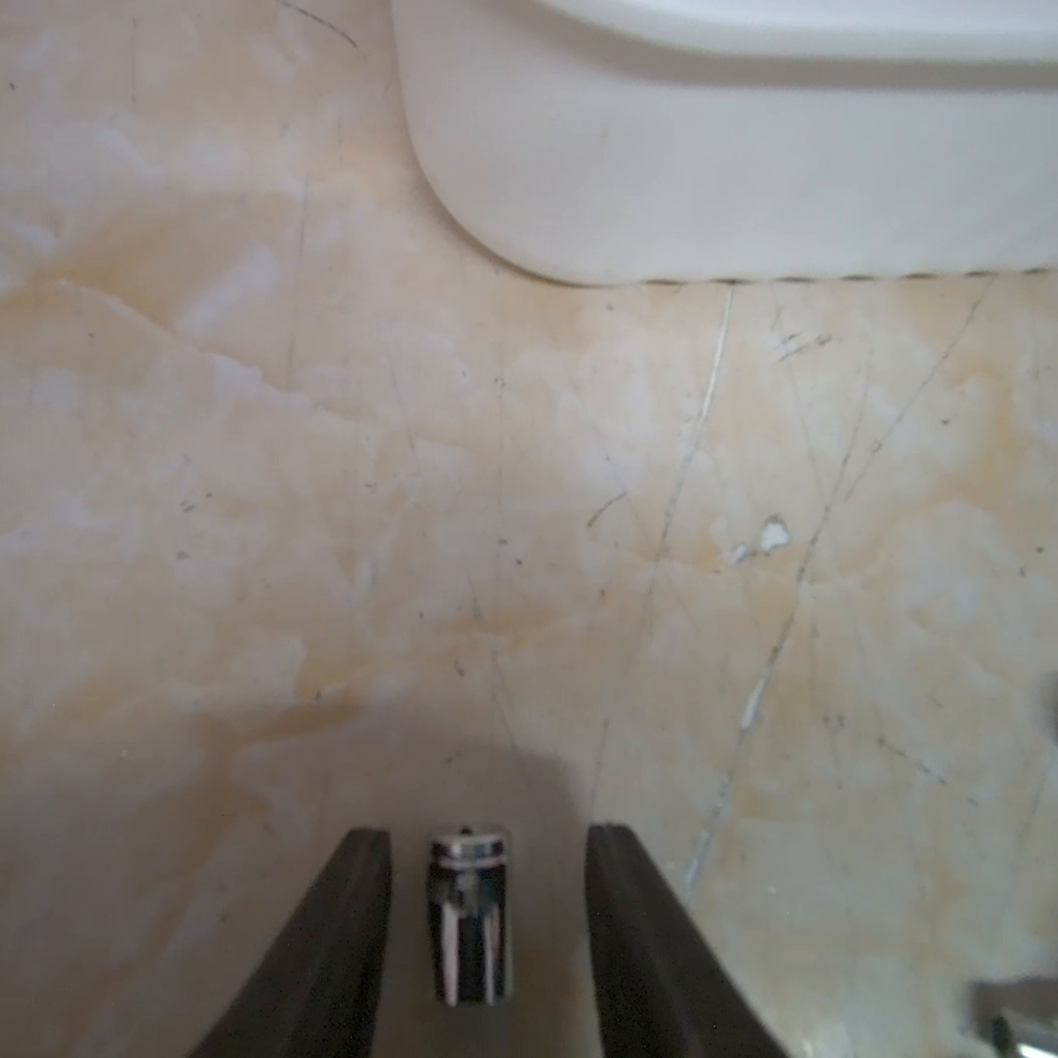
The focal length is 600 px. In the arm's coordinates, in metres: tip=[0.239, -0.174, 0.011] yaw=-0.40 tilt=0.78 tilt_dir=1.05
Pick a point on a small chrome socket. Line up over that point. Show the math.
Small chrome socket: pixel (472, 915)
Going straight down, the gripper lands at: (485, 859)
Error right in the image ≈ -0.003 m
Error up in the image ≈ -0.007 m
Image right, in the arm's axes = (cos(yaw), sin(yaw)) = (cos(-0.40), sin(-0.40)) = (0.921, -0.389)
Image up, in the arm's axes = (-sin(yaw), cos(yaw)) = (0.389, 0.921)
Move = error right × image right + error up × image up = -0.003 × (0.921, -0.389) + (-0.007) × (0.389, 0.921) = (-0.005, -0.005) m
Target = tip + move = (0.239, -0.174) + (-0.005, -0.005) = (0.234, -0.179) m
Distance to move = √((-0.005)² + (-0.005)²) = 0.007 m
Lined up already (within 0.02 m)? 0.007 < 0.02, so yes
